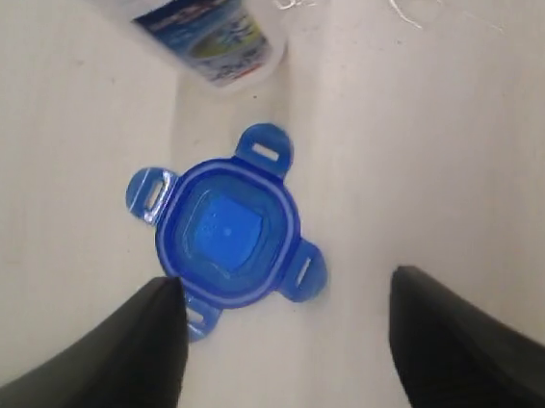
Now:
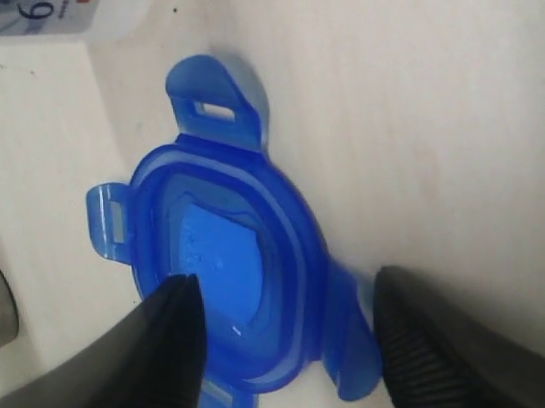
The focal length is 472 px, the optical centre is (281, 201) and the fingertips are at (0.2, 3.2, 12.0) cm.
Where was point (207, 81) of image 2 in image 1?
[270, 137]
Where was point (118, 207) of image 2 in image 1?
[160, 185]
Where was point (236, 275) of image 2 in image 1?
[237, 240]
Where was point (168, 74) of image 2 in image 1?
[249, 126]
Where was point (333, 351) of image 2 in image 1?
[291, 283]
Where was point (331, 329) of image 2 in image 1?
[290, 273]
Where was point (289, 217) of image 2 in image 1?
[292, 214]
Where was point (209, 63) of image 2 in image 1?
[277, 129]
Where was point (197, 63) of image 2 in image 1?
[269, 127]
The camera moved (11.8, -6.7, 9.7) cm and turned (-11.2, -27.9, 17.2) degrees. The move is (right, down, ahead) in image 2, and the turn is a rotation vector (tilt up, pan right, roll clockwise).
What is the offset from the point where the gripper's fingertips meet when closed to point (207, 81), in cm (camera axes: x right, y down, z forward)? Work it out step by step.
Match in image 1: (270, 137)
Lens distortion: small
Without the rotation = (270, 137) rotated by (11.2, 27.9, -17.2) degrees = (481, -5)
Disparity in x = 481 − 207 = 274 px
Pixels from centre = 481 − 281 = 200 px
Depth = (focal length × move right − pixels from centre × move ahead) ÷ disparity = (472 × 11.8 − 200 × 9.7) ÷ 274 = (5569.6 − 1940) ÷ 274 = 3629.6 ÷ 274 = 13.2 cm
Right of the camera = (x − centre x) × depth ÷ focal length = (207 − 281) × 13.2 ÷ 472 = -2.1 cm
Down from the camera = (y − centre y) × depth ÷ focal length = (81 − 201) × 13.2 ÷ 472 = -3.4 cm
From the fingertips = (right, down, depth) − fingertips = (-2.1, -3.4, 13.2) − (0.2, 3.2, 12.0) = (-2.3, -6.6, 1.2) cm
Between the fingers? no
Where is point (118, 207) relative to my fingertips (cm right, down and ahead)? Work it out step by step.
Match in image 1: (160, 185)
Lens distortion: small
Without the rotation = (160, 185) rotated by (11.2, 27.9, -17.2) degrees = (378, 93)
Disparity in x = 378 − 118 = 260 px
Pixels from centre = 378 − 281 = 97 px
Depth = (focal length × move right − pixels from centre × move ahead) ÷ disparity = (472 × 11.8 − 97 × 9.7) ÷ 260 = (5569.6 − 940.9) ÷ 260 = 4628.7 ÷ 260 = 17.8 cm
Right of the camera = (x − centre x) × depth ÷ focal length = (118 − 281) × 17.8 ÷ 472 = -6.1 cm
Down from the camera = (y − centre y) × depth ÷ focal length = (207 − 201) × 17.8 ÷ 472 = 0.2 cm
From the fingertips = (right, down, depth) − fingertips = (-6.1, 0.2, 17.8) − (0.2, 3.2, 12.0) = (-6.3, -3.0, 5.8) cm
Between the fingers? no
